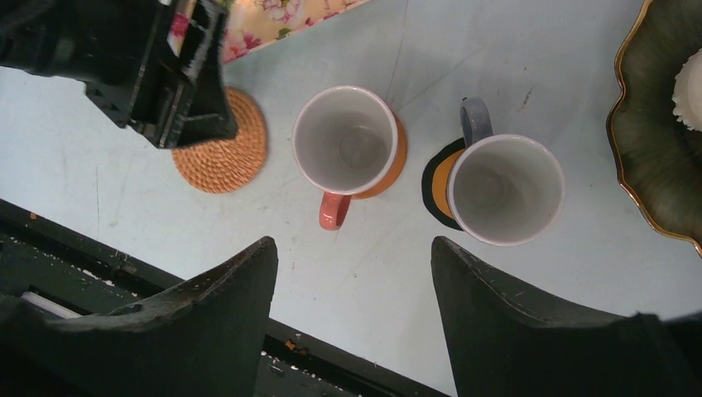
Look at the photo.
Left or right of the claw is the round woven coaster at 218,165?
Left
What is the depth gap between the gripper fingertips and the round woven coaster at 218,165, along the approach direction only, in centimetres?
About 16.0 centimetres
